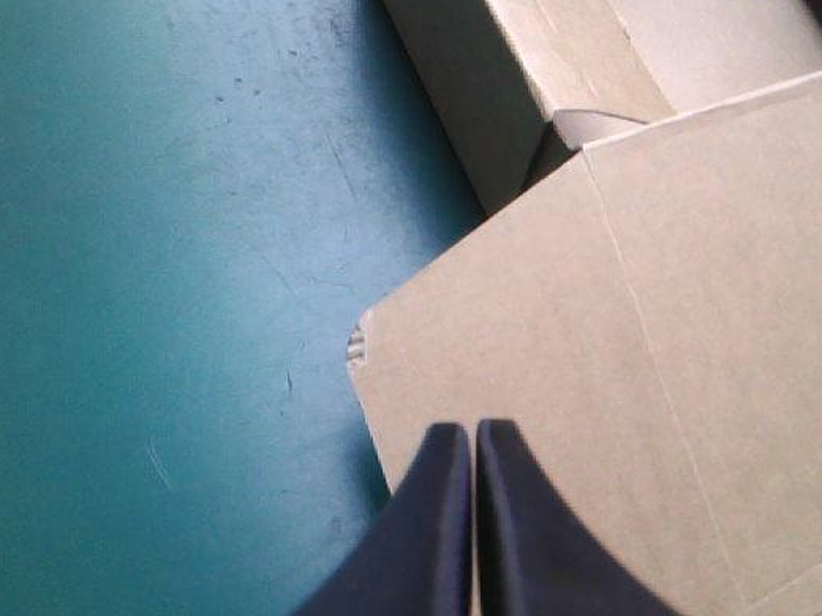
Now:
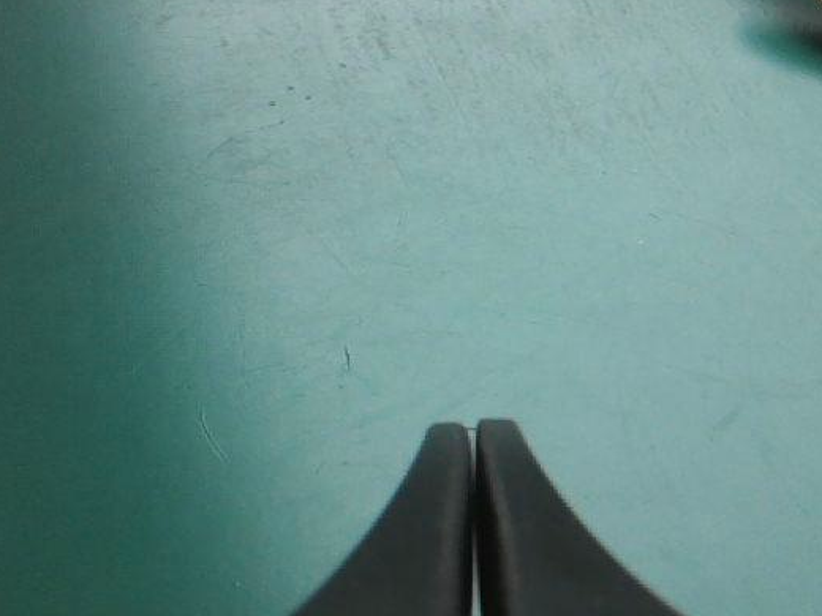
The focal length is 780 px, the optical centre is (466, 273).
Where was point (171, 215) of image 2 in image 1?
[118, 228]
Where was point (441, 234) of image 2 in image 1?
[386, 252]
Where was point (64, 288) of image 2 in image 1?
[14, 309]
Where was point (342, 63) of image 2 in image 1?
[292, 51]
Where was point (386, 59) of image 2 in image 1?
[339, 46]
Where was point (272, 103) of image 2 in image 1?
[220, 98]
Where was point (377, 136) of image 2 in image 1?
[326, 139]
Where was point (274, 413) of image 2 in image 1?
[219, 440]
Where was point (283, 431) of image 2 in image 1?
[228, 459]
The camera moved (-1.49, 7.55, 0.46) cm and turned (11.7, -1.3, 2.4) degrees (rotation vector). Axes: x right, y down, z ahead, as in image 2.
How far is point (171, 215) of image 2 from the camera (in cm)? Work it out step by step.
Same point in image 1: (118, 228)
Lens distortion: small
With the camera's turn undone = (118, 228) rotated by (-11.7, 1.3, -2.4) degrees = (137, 402)
Disparity in y = 402 - 215 = 187 px
Pixels from centre = 402 - 273 = 129 px
Depth = (focal length * move down - pixels from centre * move ahead) / disparity = (780 * 7.55 - 129 * 0.46) / 187 = (5889 - 59.34) / 187 = 5829.66 / 187 = 31.2 cm
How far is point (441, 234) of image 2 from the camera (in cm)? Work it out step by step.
Same point in image 1: (386, 252)
Lens distortion: small
With the camera's turn undone = (386, 252) rotated by (-11.7, 1.3, -2.4) degrees = (405, 416)
Disparity in y = 416 - 234 = 182 px
Pixels from centre = 416 - 273 = 143 px
Depth = (focal length * move down - pixels from centre * move ahead) / disparity = (780 * 7.55 - 143 * 0.46) / 182 = (5889 - 65.78) / 182 = 5823.22 / 182 = 32.0 cm
